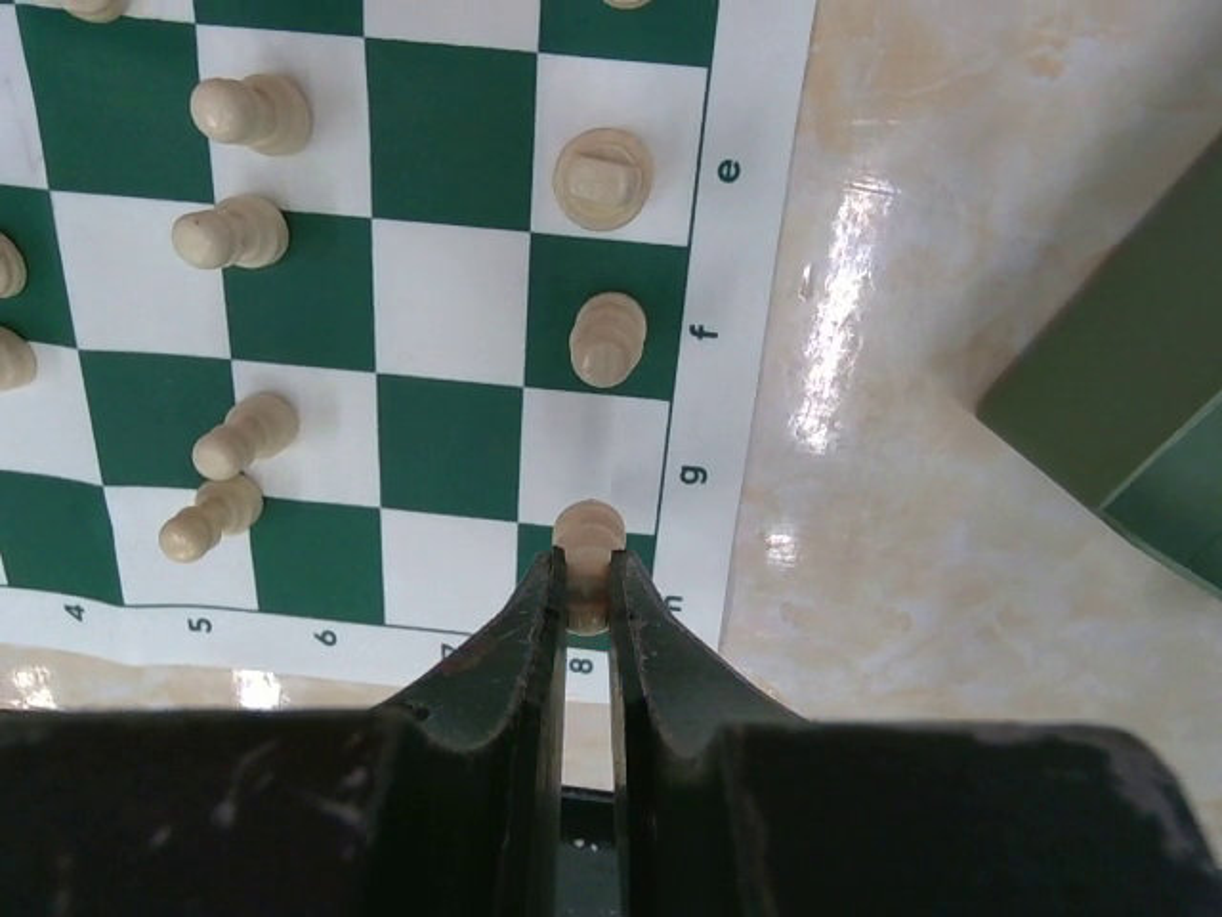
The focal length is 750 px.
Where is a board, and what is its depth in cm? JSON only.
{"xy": [413, 316], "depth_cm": 18.0}
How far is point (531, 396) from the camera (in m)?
0.186
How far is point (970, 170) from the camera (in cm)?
16.4
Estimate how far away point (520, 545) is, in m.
0.201
